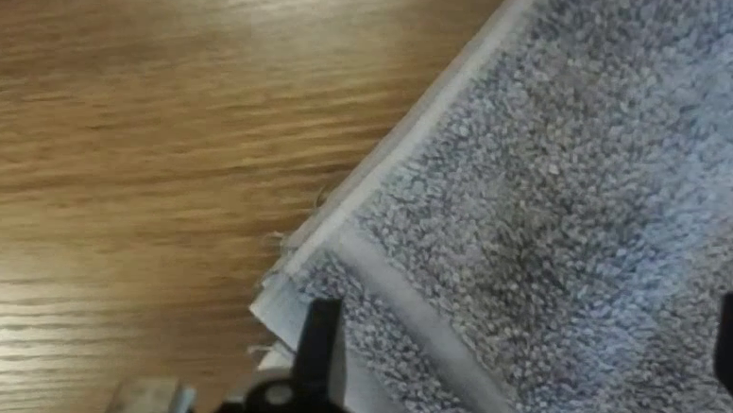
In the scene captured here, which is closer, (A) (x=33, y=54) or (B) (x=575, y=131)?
(B) (x=575, y=131)

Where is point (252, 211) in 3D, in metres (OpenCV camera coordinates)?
(-0.036, 0.002, 0.222)

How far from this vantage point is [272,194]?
0.22 m

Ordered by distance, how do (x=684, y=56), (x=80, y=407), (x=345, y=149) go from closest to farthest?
(x=684, y=56) → (x=345, y=149) → (x=80, y=407)

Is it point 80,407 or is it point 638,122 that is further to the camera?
point 80,407

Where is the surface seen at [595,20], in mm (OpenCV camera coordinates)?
(61, -49, 183)

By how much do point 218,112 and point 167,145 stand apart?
2.0 centimetres

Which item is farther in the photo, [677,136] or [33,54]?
[33,54]

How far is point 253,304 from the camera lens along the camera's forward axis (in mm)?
210

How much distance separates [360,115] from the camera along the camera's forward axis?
210 mm

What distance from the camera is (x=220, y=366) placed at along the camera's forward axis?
0.23 metres

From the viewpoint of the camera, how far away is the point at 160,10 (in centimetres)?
22.0

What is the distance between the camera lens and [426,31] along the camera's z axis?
0.20 meters

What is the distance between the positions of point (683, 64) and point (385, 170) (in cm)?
8.5

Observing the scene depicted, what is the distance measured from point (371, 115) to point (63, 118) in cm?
10.0

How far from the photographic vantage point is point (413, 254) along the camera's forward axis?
0.20 metres

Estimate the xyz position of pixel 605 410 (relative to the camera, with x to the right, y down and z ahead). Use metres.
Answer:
(0.068, 0.058, 0.189)

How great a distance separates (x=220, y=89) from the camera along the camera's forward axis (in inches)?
8.62

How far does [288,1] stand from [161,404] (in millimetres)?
137

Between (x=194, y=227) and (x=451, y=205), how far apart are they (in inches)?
3.39

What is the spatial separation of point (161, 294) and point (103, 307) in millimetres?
22

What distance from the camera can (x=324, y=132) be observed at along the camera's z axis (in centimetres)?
21.4

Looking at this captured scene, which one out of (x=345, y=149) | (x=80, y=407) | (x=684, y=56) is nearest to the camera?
(x=684, y=56)
